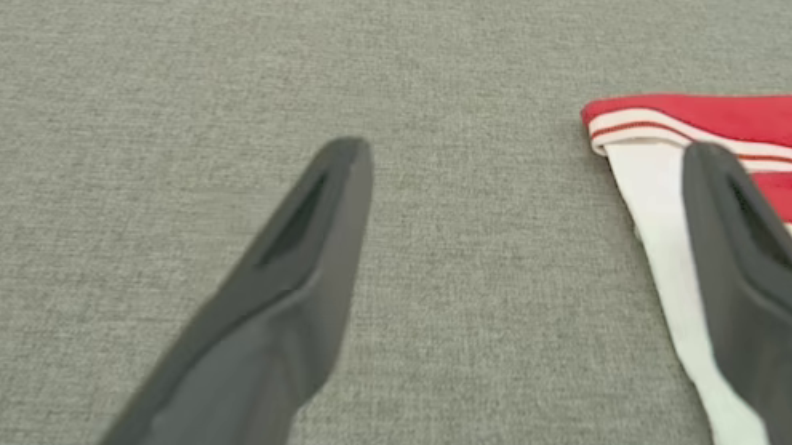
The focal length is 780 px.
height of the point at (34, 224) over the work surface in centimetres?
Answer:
0.0
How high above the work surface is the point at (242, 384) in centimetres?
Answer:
10.3
